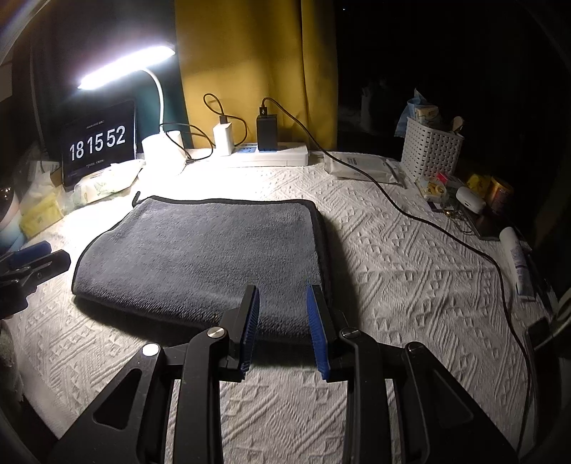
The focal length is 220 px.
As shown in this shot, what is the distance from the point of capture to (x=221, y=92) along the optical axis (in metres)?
0.37

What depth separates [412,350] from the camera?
2.41 inches

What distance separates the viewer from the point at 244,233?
24.6 centimetres

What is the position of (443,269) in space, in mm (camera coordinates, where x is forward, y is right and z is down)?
(204, 186, 43)

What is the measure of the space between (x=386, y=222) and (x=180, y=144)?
42.0 cm

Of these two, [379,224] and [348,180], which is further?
[348,180]

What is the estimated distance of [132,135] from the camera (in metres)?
0.39

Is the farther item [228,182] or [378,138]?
[378,138]

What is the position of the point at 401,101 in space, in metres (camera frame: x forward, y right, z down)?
(0.357, 0.252, -0.280)

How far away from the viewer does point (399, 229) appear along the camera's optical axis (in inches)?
10.28

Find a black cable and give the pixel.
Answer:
(446,233)

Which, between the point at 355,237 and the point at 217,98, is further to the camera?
the point at 217,98

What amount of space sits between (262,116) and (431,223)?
1.101 feet

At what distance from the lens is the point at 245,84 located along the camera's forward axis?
13.93 inches

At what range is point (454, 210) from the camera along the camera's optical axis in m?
0.28

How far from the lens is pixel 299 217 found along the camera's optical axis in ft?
0.86

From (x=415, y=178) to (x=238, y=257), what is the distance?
13.88 inches

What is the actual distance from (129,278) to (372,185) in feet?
1.24
